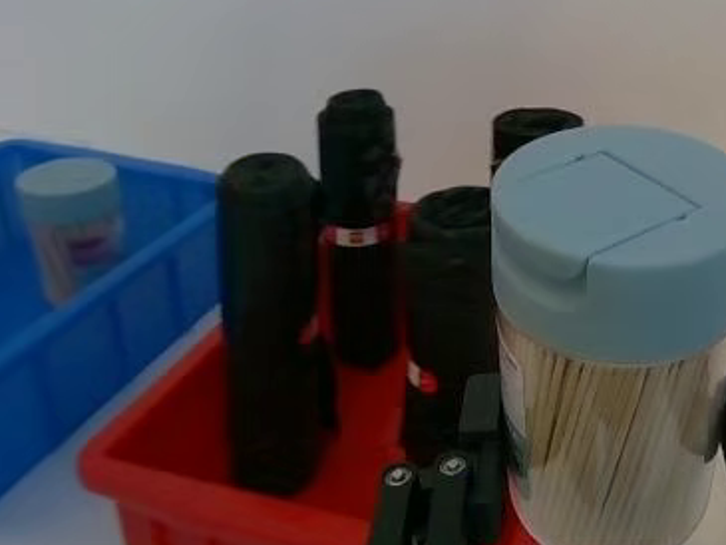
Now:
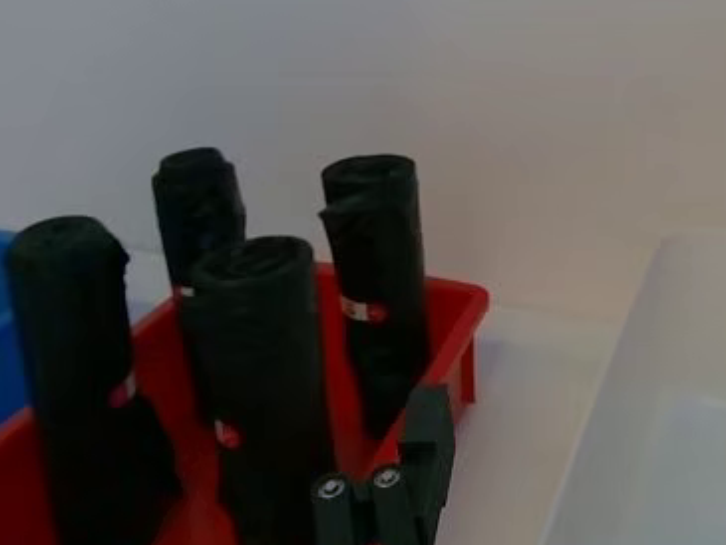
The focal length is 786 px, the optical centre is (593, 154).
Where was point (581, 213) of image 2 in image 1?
hidden
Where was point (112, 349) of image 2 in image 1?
[305, 288]
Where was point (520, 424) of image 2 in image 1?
hidden
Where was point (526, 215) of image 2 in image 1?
hidden
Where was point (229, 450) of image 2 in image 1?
[423, 394]
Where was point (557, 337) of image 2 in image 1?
hidden
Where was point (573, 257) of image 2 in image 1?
hidden
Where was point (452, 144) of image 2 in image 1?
[577, 99]
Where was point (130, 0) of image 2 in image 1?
out of view
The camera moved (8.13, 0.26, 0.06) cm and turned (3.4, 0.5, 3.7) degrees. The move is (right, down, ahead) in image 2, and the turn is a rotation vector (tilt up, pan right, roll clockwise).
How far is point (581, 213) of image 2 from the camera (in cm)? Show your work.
Same point in image 1: hidden, so can't triangulate
Depth by eye ≈ 55.2 cm
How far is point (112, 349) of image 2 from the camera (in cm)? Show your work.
Same point in image 1: (305, 288)
Lens distortion: small
Without the rotation = (305, 288) rotated by (-3.4, -0.5, -3.7) degrees = (304, 356)
Parallax in x = 304 − 112 = 192 px
Pixels from centre = 304 − 593 = -289 px
Depth = (focal length × move right − pixels from centre × move ahead) ÷ parallax = (786 × 8.13 − (-289) × 0.06) ÷ 192 = (6390.18 − (-17.34)) ÷ 192 = 6407.52 ÷ 192 = 33.4 cm
